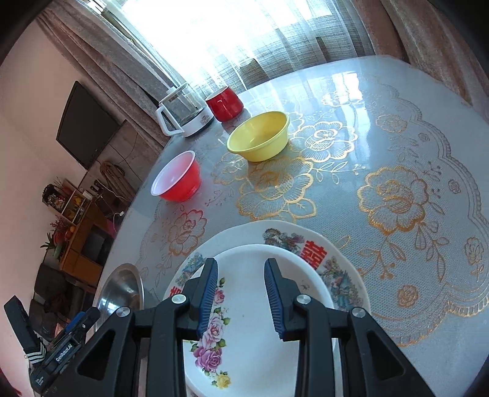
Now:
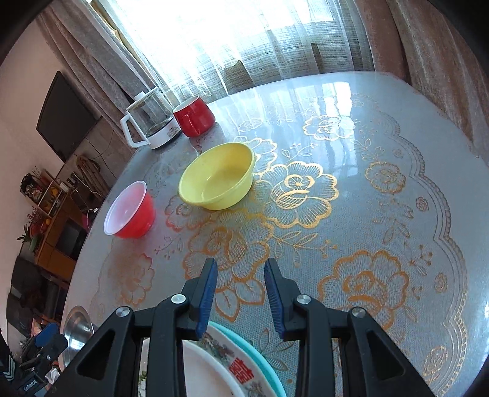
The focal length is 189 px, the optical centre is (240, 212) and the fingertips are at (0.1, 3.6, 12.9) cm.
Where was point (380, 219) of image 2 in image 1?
[393, 148]
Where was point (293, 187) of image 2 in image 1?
[322, 137]
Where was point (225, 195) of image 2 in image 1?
[271, 141]
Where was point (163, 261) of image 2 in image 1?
[215, 208]
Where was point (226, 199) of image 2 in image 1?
[271, 145]
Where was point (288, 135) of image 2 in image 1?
[310, 107]
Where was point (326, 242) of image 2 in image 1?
[356, 165]
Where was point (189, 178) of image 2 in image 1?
[234, 141]
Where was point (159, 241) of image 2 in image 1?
[209, 196]
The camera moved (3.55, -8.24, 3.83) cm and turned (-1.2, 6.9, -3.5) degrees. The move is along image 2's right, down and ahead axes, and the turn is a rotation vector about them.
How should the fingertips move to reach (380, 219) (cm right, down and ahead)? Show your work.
In image 1: (393, 148)
Lens distortion: too large to triangulate
Depth by eye ≈ 15.4 cm
Right of the camera ≈ 14.2 cm
Down from the camera ≈ 0.7 cm
Offset = (right, down, depth) − fingertips = (14.2, 0.7, 15.4) − (0.1, 3.6, 12.9) = (14.1, -2.9, 2.5) cm
Would the fingertips close on that exact spot? no
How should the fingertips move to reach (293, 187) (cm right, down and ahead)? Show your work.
In image 1: (322, 137)
Lens distortion: too large to triangulate
Depth by eye ≈ 22.4 cm
Right of the camera ≈ 6.5 cm
Down from the camera ≈ -3.1 cm
Offset = (right, down, depth) − fingertips = (6.5, -3.1, 22.4) − (0.1, 3.6, 12.9) = (6.4, -6.7, 9.5) cm
Would the fingertips close on that exact spot? no
